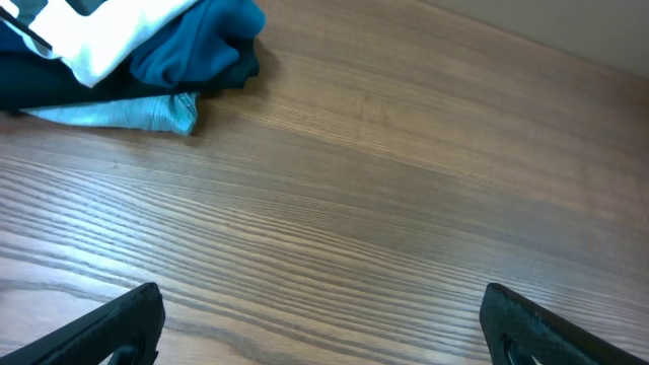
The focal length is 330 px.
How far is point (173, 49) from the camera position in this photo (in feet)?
1.009

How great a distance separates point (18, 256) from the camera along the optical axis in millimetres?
284

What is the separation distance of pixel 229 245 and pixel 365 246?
5.75 inches

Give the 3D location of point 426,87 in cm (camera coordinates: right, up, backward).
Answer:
(15.9, 15.0, -51.6)

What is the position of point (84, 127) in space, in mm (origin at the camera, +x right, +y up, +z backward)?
(-259, 60, -350)

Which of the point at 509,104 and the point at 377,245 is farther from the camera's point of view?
the point at 509,104

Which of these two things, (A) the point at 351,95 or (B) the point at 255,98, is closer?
(B) the point at 255,98

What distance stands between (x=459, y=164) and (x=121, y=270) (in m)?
0.421

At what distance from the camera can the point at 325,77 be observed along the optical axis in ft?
1.549

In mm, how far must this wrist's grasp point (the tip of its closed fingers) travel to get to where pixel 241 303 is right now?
242

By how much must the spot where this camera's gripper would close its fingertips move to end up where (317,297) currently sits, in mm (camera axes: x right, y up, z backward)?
(-6, -81, -234)

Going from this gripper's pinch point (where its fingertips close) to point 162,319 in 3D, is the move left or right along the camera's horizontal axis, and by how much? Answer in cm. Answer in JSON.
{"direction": "left", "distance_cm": 4.7}

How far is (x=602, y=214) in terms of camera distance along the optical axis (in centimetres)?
48.5

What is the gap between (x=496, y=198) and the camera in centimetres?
44.8

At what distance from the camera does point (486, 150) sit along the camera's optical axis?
484 mm

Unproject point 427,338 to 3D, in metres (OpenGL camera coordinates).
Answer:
(0.106, -0.160, -0.338)

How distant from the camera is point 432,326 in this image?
34.4 cm

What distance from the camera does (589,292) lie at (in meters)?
0.414

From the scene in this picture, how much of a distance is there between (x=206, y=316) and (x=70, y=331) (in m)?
0.257

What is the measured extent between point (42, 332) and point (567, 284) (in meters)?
0.555

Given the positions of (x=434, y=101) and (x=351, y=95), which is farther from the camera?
(x=434, y=101)

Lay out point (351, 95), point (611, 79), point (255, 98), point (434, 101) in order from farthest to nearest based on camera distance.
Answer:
point (611, 79) → point (434, 101) → point (351, 95) → point (255, 98)

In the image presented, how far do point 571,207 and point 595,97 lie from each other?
0.296m

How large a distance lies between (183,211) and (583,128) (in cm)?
65.5

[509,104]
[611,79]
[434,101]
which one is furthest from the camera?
[611,79]

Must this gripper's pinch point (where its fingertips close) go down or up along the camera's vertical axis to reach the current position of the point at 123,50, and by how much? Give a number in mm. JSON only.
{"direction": "up", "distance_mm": 153}

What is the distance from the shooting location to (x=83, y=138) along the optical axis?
13.58 inches
